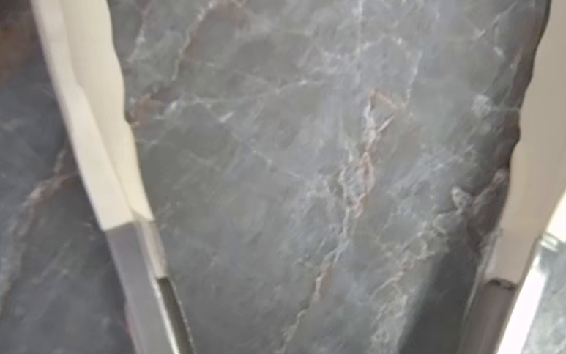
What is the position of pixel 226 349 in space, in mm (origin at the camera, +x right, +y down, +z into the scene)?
(-14, 41, 122)

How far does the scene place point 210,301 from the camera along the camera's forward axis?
123 mm

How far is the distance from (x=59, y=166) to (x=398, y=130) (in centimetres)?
8.6

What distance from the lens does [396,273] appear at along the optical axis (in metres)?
0.13

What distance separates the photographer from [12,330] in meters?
0.12

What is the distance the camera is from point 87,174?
0.361ft

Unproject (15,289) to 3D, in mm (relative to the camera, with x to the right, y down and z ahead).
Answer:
(-63, 26, 119)

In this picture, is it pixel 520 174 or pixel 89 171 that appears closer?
pixel 89 171

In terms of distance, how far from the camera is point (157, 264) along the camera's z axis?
0.11m

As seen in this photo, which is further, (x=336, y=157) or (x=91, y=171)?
(x=336, y=157)

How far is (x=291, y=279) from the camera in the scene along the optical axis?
12.6 cm

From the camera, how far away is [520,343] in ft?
0.36

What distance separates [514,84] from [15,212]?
13.4 cm

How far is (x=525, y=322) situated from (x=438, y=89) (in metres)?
0.06

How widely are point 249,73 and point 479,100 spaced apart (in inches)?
2.49

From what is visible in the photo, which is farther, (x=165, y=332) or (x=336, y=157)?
(x=336, y=157)

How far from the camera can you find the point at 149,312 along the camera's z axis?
0.11 metres

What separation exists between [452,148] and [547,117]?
2.6cm

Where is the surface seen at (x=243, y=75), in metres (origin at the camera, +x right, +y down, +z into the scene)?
(-0.010, -0.024, 0.131)

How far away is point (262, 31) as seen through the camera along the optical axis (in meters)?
0.13
